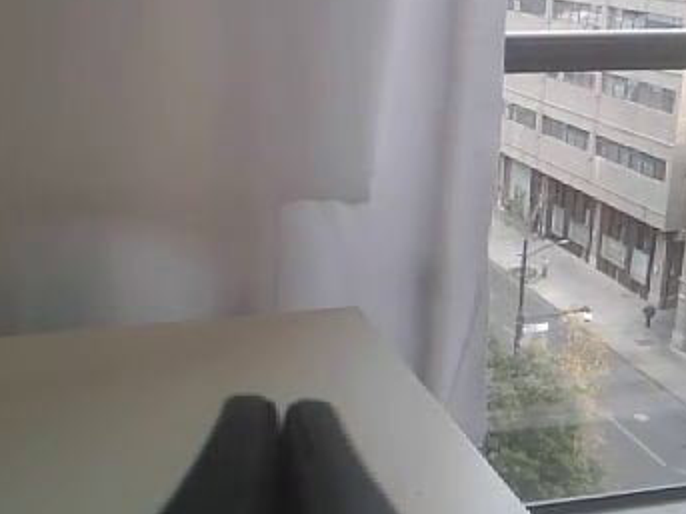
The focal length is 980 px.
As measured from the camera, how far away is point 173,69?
68.6cm

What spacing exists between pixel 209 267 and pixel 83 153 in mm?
132

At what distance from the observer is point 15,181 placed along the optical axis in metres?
0.691

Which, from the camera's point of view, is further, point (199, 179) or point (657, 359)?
point (657, 359)

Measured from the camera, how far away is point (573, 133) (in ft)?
4.241

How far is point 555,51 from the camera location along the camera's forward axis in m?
0.952

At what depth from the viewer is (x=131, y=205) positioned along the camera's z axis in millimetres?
720

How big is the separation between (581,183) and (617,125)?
91 millimetres

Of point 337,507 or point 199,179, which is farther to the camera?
point 199,179

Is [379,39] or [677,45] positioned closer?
[379,39]

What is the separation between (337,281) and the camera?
782mm

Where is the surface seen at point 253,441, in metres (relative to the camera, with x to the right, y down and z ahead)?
(-0.009, 0.018, 0.100)

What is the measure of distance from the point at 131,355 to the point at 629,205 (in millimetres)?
860

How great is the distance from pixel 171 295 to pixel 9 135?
174 millimetres

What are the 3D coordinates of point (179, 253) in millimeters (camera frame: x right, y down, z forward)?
(-125, -3, 746)

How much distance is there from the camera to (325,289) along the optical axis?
2.567 ft

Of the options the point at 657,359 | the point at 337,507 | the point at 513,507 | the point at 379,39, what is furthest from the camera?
the point at 657,359

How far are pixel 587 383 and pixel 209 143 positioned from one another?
0.930 meters

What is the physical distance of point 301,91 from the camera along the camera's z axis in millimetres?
719

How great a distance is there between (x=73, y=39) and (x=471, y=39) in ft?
0.955

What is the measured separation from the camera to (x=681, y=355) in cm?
149.6

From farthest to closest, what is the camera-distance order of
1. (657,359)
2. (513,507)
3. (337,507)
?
(657,359)
(513,507)
(337,507)

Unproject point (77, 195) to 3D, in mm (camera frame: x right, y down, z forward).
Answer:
(-194, -45, 707)
